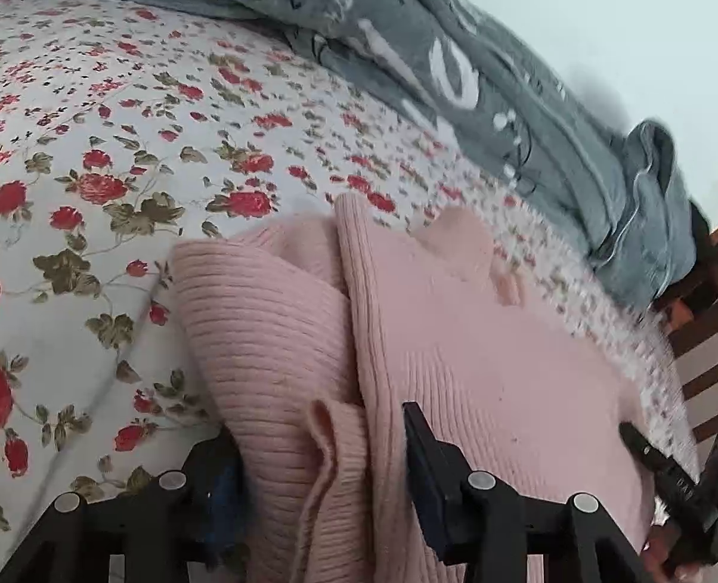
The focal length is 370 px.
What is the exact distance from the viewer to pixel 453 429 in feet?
0.40

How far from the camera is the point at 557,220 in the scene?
541 millimetres

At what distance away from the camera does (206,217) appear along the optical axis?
151 millimetres

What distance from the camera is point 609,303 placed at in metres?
0.60

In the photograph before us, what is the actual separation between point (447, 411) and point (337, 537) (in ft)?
0.21

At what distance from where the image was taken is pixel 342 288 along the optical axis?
129 millimetres

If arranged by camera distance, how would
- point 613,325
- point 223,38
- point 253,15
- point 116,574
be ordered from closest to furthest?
1. point 116,574
2. point 223,38
3. point 253,15
4. point 613,325

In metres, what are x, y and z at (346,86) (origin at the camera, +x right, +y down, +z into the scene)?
(-0.009, -0.227, 0.360)

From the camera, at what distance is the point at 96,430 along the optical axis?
79 mm

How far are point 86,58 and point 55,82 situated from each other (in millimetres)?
41

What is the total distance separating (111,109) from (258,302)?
155 mm

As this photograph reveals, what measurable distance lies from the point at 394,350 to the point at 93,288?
0.10m

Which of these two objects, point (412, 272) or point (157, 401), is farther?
point (412, 272)

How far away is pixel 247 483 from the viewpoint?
0.09 metres

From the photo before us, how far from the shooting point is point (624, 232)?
556mm

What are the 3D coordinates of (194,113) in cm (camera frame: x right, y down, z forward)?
(-9.8, -11.2, 19.0)

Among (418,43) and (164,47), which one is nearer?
(164,47)

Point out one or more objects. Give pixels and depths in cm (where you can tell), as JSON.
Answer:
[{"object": "bed", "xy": [50, 154], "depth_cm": 11.1}, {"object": "pink knitted sweater", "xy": [478, 369]}]
